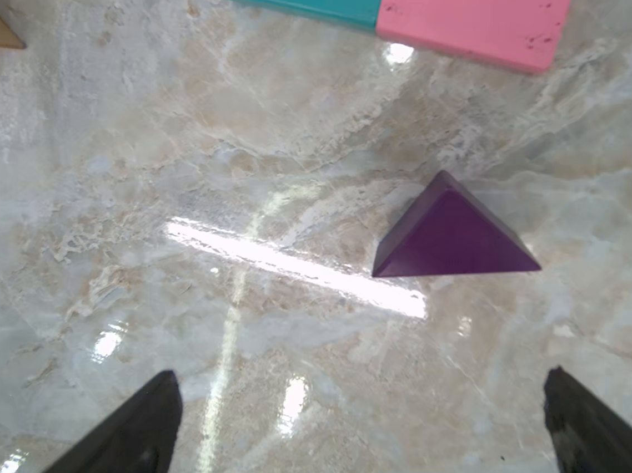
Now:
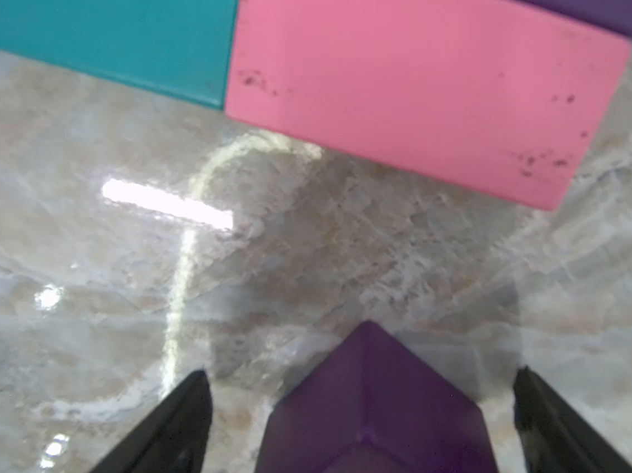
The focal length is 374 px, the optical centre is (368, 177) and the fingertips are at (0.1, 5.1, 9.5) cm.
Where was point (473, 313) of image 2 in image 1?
[510, 164]
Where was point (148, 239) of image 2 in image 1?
[314, 122]
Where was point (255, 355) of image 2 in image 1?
[371, 201]
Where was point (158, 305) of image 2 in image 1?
[315, 166]
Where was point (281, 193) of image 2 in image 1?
[392, 88]
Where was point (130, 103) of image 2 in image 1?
[315, 40]
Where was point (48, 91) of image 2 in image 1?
[274, 36]
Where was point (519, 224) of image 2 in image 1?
[534, 100]
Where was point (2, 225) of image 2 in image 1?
[235, 117]
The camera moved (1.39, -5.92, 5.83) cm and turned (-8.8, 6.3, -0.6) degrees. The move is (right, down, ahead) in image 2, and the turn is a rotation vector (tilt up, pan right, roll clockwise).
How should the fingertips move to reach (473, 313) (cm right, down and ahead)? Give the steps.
Match in image 1: (510, 164)
Lens distortion: small
With the camera's turn undone = (510, 164) rotated by (8.8, -6.3, 0.6) degrees = (467, 108)
Shift in y = 108 - 313 = -205 px
Pixels from centre = 108 - 177 = -69 px
Depth = (focal length * move down - pixels from centre * move ahead) / shift = (374 * (-5.92) - (-69) * 5.83) / (-205) = (-2214.08 - (-402.27)) / (-205) = -1811.81 / (-205) = 8.8 cm
Right of the camera ~ 2.5 cm
Down from the camera ~ 3.0 cm
From the fingertips = (right, down, depth) - fingertips = (2.5, 3.0, 8.8) - (0.1, 5.1, 9.5) = (2.4, -2.1, -0.7) cm
If I closed now, would that point be between the fingertips? no
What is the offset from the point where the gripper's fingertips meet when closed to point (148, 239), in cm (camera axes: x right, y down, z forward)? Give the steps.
Match in image 1: (314, 122)
Lens distortion: small
With the camera's turn undone = (314, 122) rotated by (8.8, -6.3, 0.6) degrees = (269, 59)
Shift in y = 59 - 239 = -180 px
Pixels from centre = 59 - 177 = -118 px
Depth = (focal length * move down - pixels from centre * move ahead) / shift = (374 * (-5.92) - (-118) * 5.83) / (-180) = (-2214.08 - (-687.94)) / (-180) = -1526.14 / (-180) = 8.5 cm
Right of the camera = (x - centre x) * depth / focal length = (148 - 368) * 8.5 / 374 = -5.0 cm
Down from the camera = (y - centre y) * depth / focal length = (239 - 177) * 8.5 / 374 = 1.4 cm
From the fingertips = (right, down, depth) - fingertips = (-5.0, 1.4, 8.5) - (0.1, 5.1, 9.5) = (-5.1, -3.7, -1.0) cm
If I closed now, would that point be between the fingertips? no
